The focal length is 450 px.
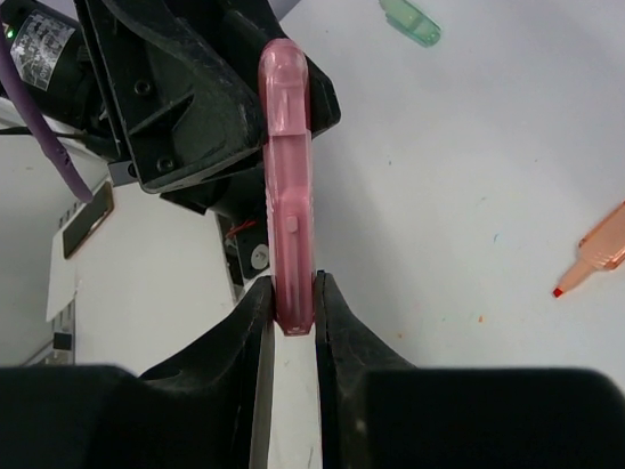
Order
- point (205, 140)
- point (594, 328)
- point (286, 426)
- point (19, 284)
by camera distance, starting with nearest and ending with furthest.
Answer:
point (205, 140)
point (594, 328)
point (286, 426)
point (19, 284)

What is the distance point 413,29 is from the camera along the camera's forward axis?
0.461m

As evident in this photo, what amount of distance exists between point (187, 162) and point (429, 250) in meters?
0.268

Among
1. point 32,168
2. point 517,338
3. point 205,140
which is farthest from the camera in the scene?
point 32,168

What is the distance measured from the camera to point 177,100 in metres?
0.156

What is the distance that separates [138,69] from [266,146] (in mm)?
79

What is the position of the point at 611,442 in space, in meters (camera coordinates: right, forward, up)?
(0.020, 0.031, -0.014)

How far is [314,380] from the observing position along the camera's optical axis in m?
0.423

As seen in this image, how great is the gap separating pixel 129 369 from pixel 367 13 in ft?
1.840

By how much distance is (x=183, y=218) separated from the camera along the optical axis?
0.652 meters

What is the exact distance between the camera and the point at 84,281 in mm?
789

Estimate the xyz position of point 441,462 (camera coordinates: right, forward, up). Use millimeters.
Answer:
(9, 30, -15)

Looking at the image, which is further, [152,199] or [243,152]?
[152,199]

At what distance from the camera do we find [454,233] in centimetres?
37.8

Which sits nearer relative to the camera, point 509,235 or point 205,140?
point 205,140

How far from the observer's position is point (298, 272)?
12.8 centimetres

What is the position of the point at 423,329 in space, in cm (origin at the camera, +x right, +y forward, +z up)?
(9.1, 37.1, -7.8)

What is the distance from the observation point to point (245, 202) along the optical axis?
510 millimetres

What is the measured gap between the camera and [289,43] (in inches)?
4.72

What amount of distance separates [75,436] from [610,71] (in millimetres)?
409

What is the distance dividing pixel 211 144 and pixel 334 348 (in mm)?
87

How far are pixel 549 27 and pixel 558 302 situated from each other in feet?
0.762

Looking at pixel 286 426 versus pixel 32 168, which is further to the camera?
pixel 32 168
